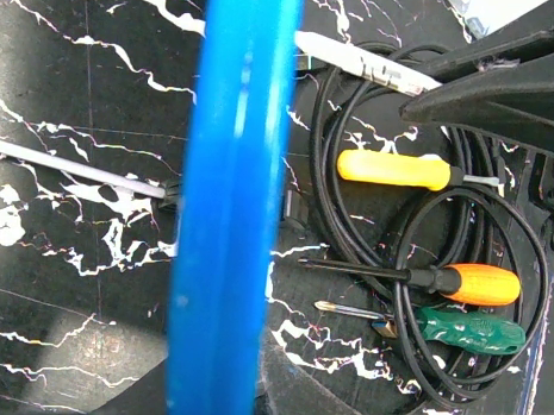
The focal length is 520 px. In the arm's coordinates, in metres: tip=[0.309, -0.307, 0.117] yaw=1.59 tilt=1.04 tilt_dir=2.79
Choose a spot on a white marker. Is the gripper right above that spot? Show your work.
White marker: at (363, 64)
Where the gripper would land: (120, 309)
Error right in the picture ≈ 0.078 m
Error up in the picture ≈ 0.104 m
Picture right, in the arm's axes = (cos(yaw), sin(yaw)) = (cos(1.59), sin(1.59)) = (-0.019, 1.000)
Picture up, in the arm's axes = (-sin(yaw), cos(yaw)) = (-1.000, -0.019)
Move = error right × picture right + error up × picture up = 0.078 × (-0.019, 1.000) + 0.104 × (-1.000, -0.019) = (-0.105, 0.076) m
Goal = tip + move = (0.309, -0.307) + (-0.105, 0.076) = (0.204, -0.231) m
Length of the move = √((-0.105)² + 0.076²) = 0.130 m
Lined up (within 0.02 m)? 0.130 ≥ 0.02, so no
